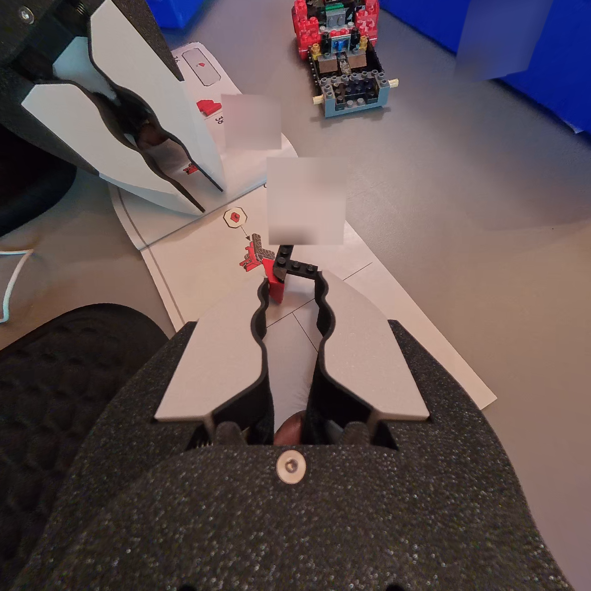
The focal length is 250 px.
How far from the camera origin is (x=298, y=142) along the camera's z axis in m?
0.192

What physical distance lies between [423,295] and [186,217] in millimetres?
162

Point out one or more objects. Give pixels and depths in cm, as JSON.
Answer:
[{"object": "black padded cushion", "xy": [64, 367], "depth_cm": 12.8}, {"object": "instruction sheet", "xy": [198, 271], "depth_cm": 15.9}, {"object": "black angled plate", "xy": [295, 263], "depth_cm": 13.4}]

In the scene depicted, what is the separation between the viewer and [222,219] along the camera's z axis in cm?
17.1

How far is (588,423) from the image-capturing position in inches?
4.77

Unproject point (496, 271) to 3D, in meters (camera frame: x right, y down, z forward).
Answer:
(0.120, -0.014, 0.149)

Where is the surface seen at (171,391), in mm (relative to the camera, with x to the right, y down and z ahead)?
(-34, 26, 68)

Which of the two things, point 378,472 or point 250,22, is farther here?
point 250,22

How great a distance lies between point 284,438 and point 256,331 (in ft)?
0.226

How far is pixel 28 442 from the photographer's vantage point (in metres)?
0.116

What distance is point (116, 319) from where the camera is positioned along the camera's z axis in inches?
5.49

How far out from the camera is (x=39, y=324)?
0.156 m

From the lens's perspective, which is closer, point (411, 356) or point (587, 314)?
point (411, 356)

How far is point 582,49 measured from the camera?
0.488ft

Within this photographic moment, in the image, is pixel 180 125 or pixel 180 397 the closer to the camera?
pixel 180 397

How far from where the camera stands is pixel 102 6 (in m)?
0.117

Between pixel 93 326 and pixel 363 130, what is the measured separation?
225 mm

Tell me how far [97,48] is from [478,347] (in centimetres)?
24.8
